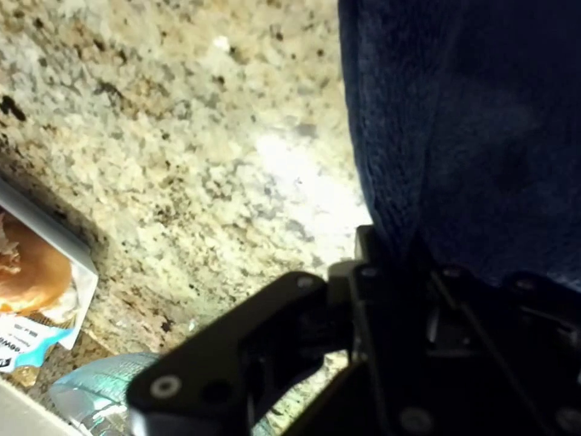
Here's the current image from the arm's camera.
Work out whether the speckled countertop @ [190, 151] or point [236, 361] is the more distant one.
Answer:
The speckled countertop @ [190, 151].
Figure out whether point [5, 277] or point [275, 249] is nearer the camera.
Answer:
Point [275, 249] sits closer.
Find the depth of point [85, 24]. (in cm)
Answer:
Roughly 29.1 cm from the viewpoint.
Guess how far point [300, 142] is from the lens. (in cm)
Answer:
27.4 cm, roughly.
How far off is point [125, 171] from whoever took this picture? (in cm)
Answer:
It's about 36.5 cm away.
